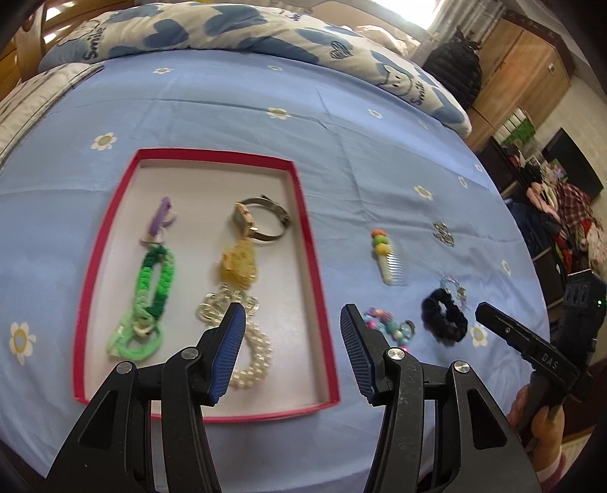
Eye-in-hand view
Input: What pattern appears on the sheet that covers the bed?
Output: The sheet is decorated with scattered white flowers that have yellow centres.
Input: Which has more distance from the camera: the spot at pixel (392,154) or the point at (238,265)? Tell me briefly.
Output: I think the spot at pixel (392,154).
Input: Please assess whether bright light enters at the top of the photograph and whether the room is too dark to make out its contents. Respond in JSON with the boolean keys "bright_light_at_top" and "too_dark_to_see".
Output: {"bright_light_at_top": true, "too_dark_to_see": false}
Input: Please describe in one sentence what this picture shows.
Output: A black two-fingered gripper is positioned above a bed on which hair accessories and jewellery lie, some inside a shallow white box with a red rim and others loose on the blue sheet, while a hand holds a second black device at the right.
